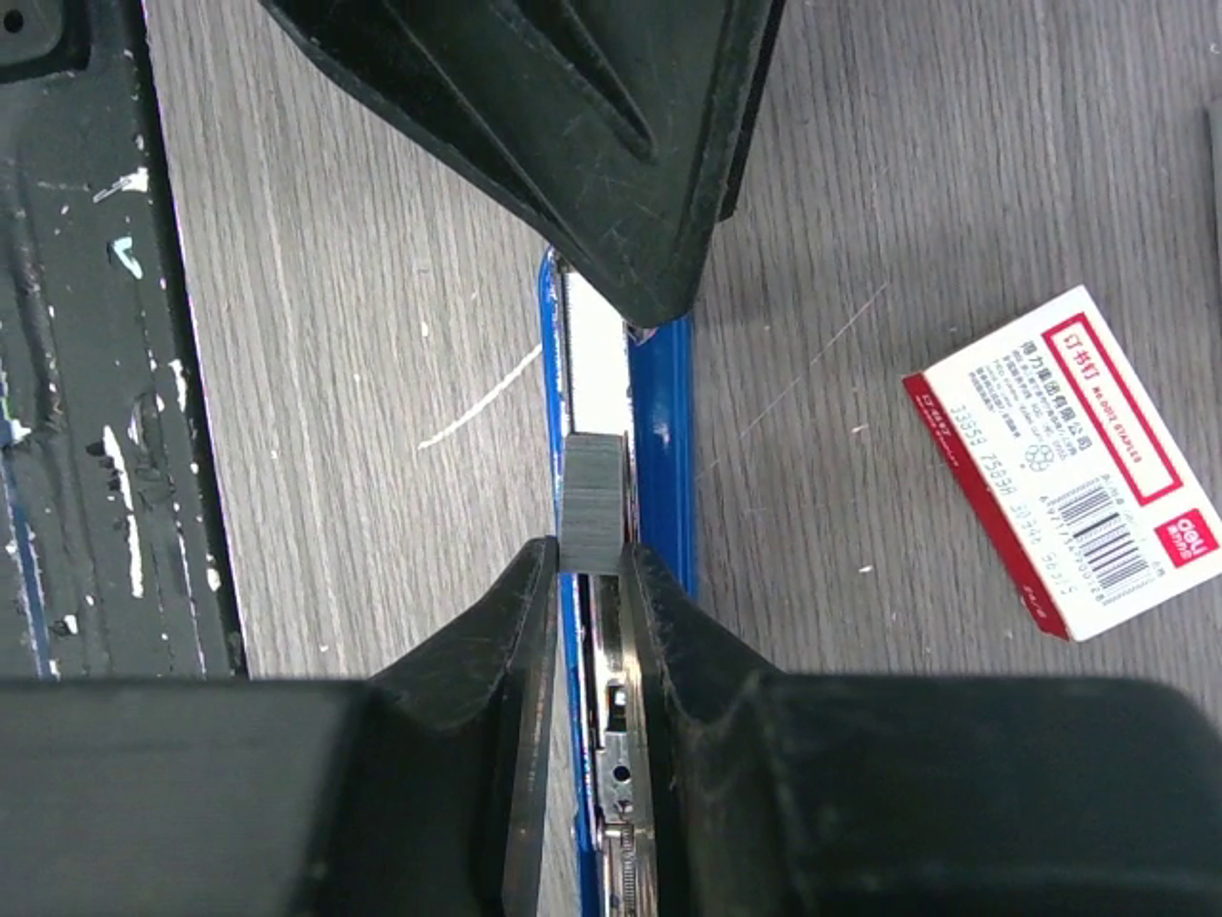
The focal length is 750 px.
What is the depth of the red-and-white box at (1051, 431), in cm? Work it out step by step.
True span ≈ 6.7 cm
Endpoints: (997, 333), (1148, 607)
Span in pixels = √((1148 - 997)² + (607 - 333)²) = 313 px
Depth = focal length · true span / span in pixels = 750 · 6.7 / 313 = 16.1 cm
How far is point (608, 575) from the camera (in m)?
0.141
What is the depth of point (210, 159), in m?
0.204
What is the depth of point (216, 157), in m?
0.204
